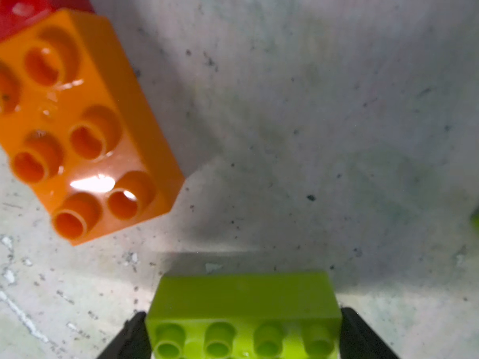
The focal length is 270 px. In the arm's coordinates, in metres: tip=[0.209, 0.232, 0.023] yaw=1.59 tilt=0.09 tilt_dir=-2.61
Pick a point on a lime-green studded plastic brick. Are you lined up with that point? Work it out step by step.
Lime-green studded plastic brick: at (245, 318)
Going straight down, the gripper lands at: (239, 320)
Offset right in the image ≈ 0.002 m
Offset up in the image ≈ 0.008 m
Image right, in the arm's axes = (cos(yaw), sin(yaw)) = (cos(1.59), sin(1.59)) = (-0.019, 1.000)
Image up, in the arm's axes = (-sin(yaw), cos(yaw)) = (-1.000, -0.019)
Move = offset right × image right + offset up × image up = 0.002 × (-0.019, 1.000) + 0.008 × (-1.000, -0.019) = (-0.008, 0.002) m
Goal = tip + move = (0.209, 0.232) + (-0.008, 0.002) = (0.201, 0.234) m
Length of the move = √((-0.008)² + 0.002²) = 0.008 m
Lined up (within 0.02 m)? 0.008 < 0.02, so yes
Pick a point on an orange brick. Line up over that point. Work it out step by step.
Orange brick: at (67, 129)
Going straight down, the gripper lands at: (239, 320)
Offset right in the image ≈ -0.042 m
Offset up in the image ≈ 0.066 m
Image right, in the arm's axes = (cos(yaw), sin(yaw)) = (cos(1.59), sin(1.59)) = (-0.019, 1.000)
Image up, in the arm's axes = (-sin(yaw), cos(yaw)) = (-1.000, -0.019)
Move = offset right × image right + offset up × image up = -0.042 × (-0.019, 1.000) + 0.066 × (-1.000, -0.019) = (-0.065, -0.043) m
Goal = tip + move = (0.209, 0.232) + (-0.065, -0.043) = (0.144, 0.189) m
Length of the move = √((-0.065)² + (-0.043)²) = 0.078 m
Lined up to begin with (within 0.02 m)? 0.078 ≥ 0.02, so no
